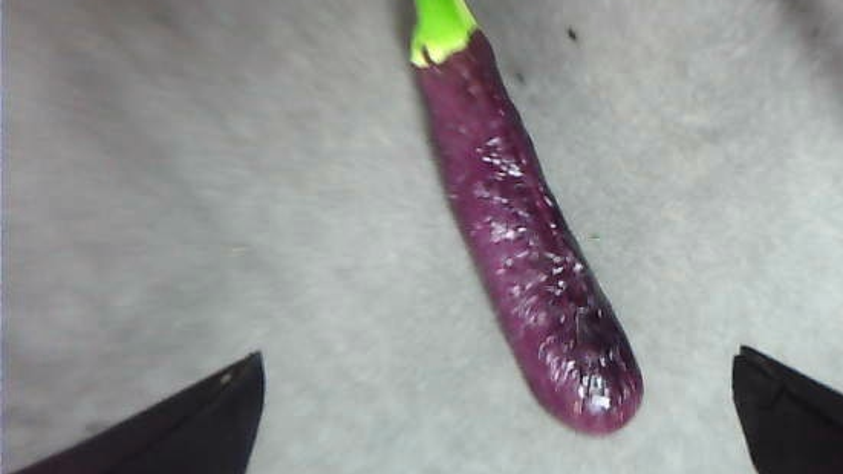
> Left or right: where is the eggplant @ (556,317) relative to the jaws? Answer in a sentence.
The lateral correction needed for the eggplant @ (556,317) is to the right.
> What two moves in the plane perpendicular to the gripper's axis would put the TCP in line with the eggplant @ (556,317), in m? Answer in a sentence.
It's 0.019 m right and 0.038 m down in the gripper's frame.
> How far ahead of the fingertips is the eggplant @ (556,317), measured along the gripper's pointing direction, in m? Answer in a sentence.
Along the tool axis, the eggplant @ (556,317) sits beyond the tool tip by 0.096 m.
